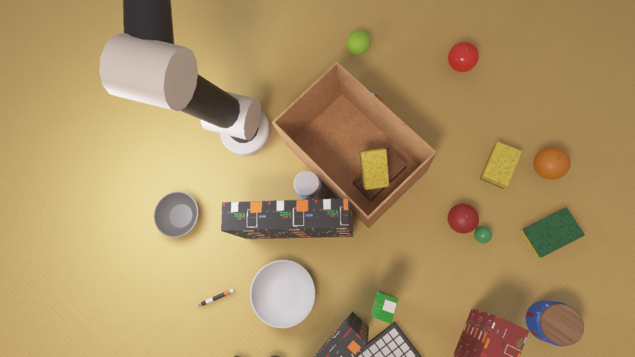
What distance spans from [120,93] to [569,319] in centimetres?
93.0

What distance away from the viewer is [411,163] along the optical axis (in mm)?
1095

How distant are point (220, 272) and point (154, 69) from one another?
0.601 metres

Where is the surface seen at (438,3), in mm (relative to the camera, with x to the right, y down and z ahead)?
(321, -464, 1184)

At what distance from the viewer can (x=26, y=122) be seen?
1255mm

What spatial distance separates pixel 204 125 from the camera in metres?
1.014

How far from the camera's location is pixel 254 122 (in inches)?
41.01

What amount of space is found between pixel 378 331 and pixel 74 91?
1.045 m

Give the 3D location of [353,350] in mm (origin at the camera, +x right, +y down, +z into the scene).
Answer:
(63, 297, 766)

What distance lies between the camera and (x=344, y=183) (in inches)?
43.49

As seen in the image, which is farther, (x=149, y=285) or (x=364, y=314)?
(x=149, y=285)

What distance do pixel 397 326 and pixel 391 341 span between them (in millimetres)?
36

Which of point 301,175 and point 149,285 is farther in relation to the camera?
point 149,285

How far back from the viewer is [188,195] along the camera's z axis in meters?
1.116

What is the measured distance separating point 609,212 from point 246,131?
846 mm

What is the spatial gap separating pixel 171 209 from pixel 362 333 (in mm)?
598

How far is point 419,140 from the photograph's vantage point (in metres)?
0.943

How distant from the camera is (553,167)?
99.2 centimetres

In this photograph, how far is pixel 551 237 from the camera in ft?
3.273

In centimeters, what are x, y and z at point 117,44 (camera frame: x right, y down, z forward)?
(-29.4, -19.7, 65.4)
